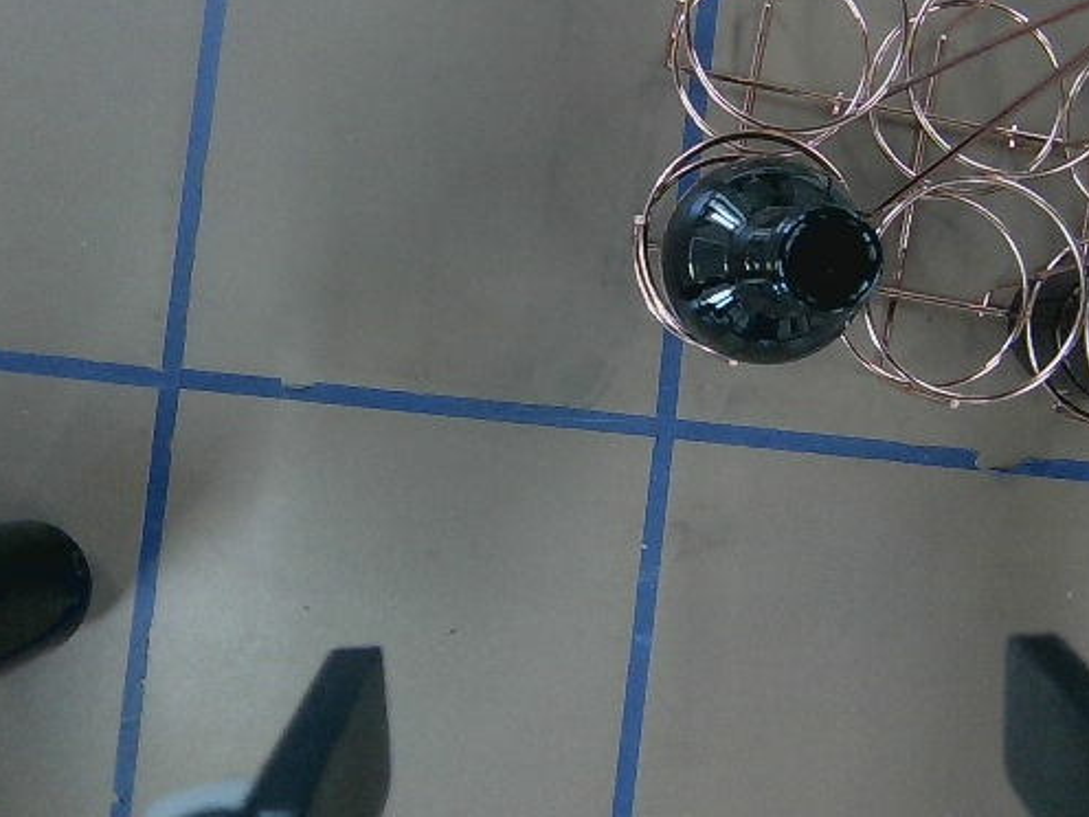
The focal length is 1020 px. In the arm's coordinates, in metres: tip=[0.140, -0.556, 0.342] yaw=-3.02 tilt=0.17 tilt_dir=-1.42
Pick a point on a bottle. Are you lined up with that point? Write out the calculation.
Bottle: at (771, 258)
Going straight down, the gripper lands at: (645, 462)
Offset right in the image ≈ 0.028 m
Offset up in the image ≈ 0.073 m
Image right, in the arm's axes = (cos(yaw), sin(yaw)) = (cos(-3.02), sin(-3.02)) = (-0.993, -0.121)
Image up, in the arm's axes = (-sin(yaw), cos(yaw)) = (0.121, -0.993)
Move = offset right × image right + offset up × image up = 0.028 × (-0.993, -0.121) + 0.073 × (0.121, -0.993) = (-0.019, -0.076) m
New position = tip + move = (0.140, -0.556) + (-0.019, -0.076) = (0.121, -0.632) m
Distance to move = √((-0.019)² + (-0.076)²) = 0.078 m
Lined up (within 0.02 m)? 0.078 ≥ 0.02, so no
